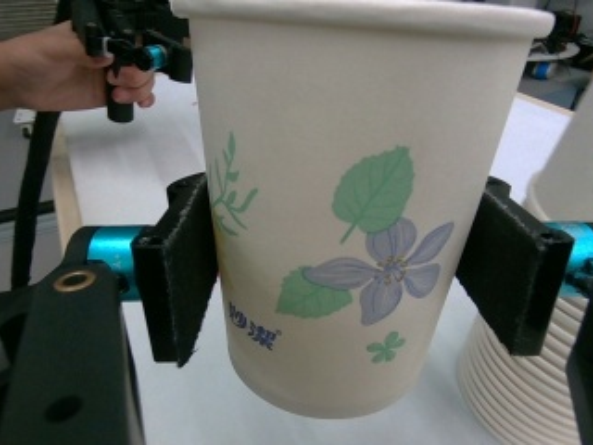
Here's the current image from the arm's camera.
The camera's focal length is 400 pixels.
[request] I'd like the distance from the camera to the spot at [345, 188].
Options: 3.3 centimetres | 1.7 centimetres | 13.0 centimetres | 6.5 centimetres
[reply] 6.5 centimetres
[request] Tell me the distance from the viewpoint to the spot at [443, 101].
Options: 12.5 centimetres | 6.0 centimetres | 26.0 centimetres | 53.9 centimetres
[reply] 6.0 centimetres
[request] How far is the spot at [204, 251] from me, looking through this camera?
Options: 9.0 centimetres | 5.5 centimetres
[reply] 9.0 centimetres
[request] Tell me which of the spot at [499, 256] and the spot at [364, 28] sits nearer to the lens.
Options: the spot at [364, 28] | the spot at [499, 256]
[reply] the spot at [364, 28]
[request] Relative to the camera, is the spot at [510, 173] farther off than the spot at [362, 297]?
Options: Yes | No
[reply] Yes
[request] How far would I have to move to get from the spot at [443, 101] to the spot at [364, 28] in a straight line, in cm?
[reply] 1.7 centimetres
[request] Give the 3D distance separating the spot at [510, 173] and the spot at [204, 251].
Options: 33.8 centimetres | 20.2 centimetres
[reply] 33.8 centimetres
